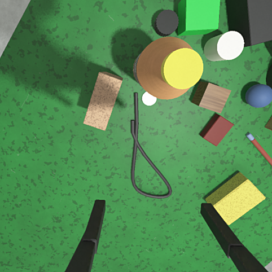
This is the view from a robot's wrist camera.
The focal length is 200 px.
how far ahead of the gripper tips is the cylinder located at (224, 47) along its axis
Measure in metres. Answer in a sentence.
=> The cylinder located at (224, 47) lies ahead of the gripper tips, along the gripper axis, by 0.175 m.
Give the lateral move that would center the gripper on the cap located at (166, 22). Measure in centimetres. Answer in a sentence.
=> Laterally, the cap located at (166, 22) lies away from the gripper tips by 4.0 cm right.
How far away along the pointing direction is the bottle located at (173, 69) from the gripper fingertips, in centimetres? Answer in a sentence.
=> The gripper's remaining advance to be level with the bottle located at (173, 69) is 3.0 cm.
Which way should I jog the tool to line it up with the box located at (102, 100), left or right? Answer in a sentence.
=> From the hand's current position, the box located at (102, 100) is to the left.
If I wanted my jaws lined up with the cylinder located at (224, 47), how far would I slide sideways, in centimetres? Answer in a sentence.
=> The TCP must translate sideways to align with the cylinder located at (224, 47), by 12.1 cm right.
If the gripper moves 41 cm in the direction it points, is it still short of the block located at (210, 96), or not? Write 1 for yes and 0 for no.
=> 0
